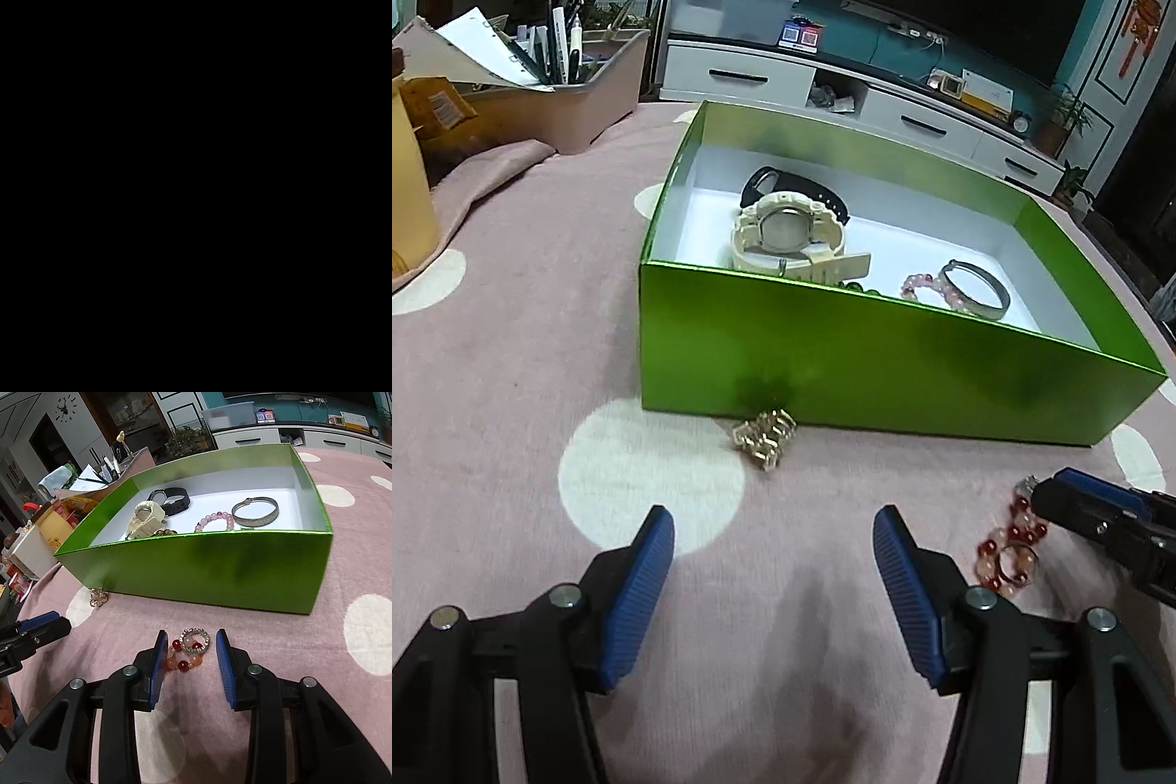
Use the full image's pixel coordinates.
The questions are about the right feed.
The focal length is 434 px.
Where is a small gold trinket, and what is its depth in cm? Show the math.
Pixel: (765, 435)
Edges: (748, 454), (784, 411)
Apparent size = √((784 - 748)² + (454 - 411)²) = 56 px
Physical size ≈ 2.3 cm
Depth = focal length · physical size / apparent size = 434 · 2.3 / 56 = 17.8 cm
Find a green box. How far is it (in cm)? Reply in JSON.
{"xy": [878, 371], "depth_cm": 15.9}
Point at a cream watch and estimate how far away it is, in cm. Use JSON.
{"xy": [786, 234], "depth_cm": 24.4}
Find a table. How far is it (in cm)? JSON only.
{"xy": [419, 407], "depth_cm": 14.5}
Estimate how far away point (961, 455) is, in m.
0.197
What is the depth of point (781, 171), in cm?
27.6
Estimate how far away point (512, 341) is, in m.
0.178
